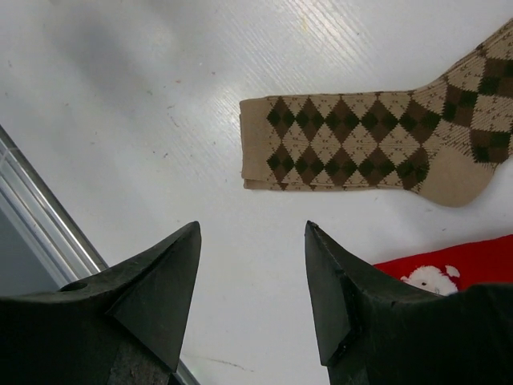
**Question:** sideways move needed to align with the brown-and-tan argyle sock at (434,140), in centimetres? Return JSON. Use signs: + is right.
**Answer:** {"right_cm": 13}

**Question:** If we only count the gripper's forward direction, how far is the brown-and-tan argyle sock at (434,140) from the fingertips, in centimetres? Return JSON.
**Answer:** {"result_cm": 10}

